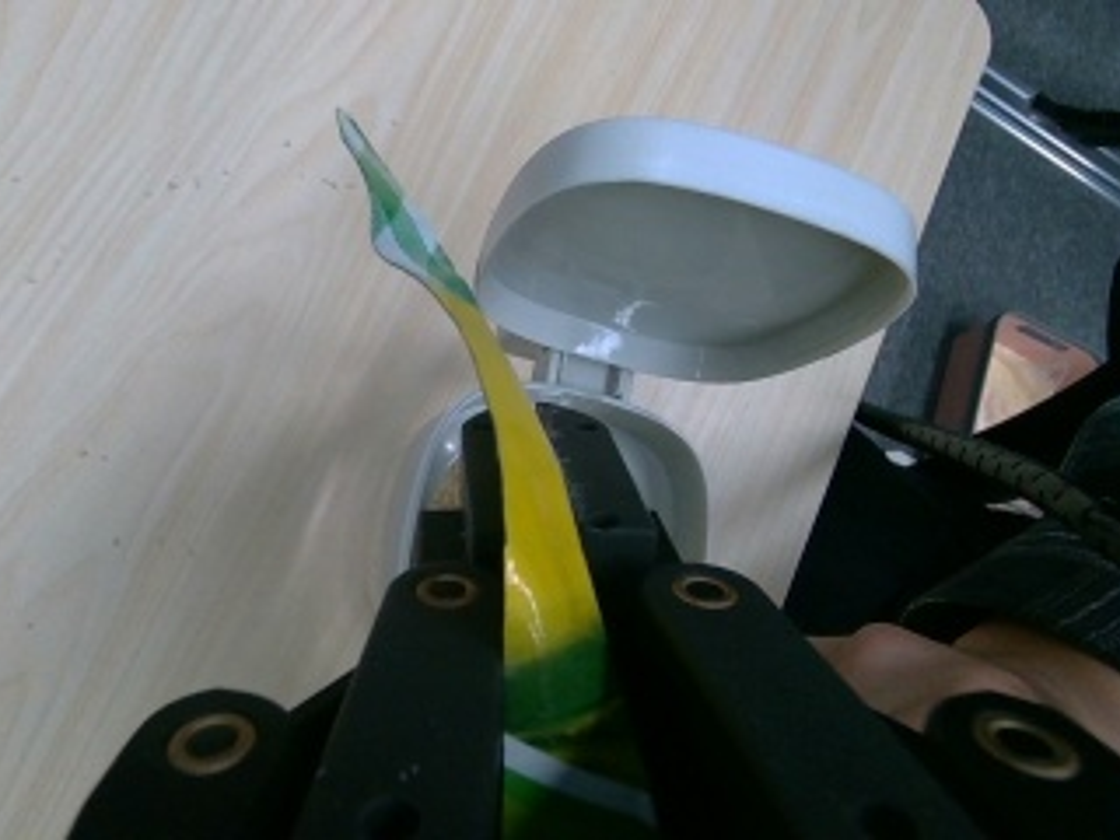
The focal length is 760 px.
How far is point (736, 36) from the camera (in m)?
0.337
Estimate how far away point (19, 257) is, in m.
0.263
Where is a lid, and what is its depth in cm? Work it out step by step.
Position in the image: (701, 257)
Edges: (503, 206), (904, 307)
Span in the image = √((904 − 503)² + (307 − 206)²) = 414 px
True span ≈ 7.2 cm
Distance = focal length × true span ÷ span in the image = 760 × 7.2 ÷ 414 = 13.2 cm
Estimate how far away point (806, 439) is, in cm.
31.3
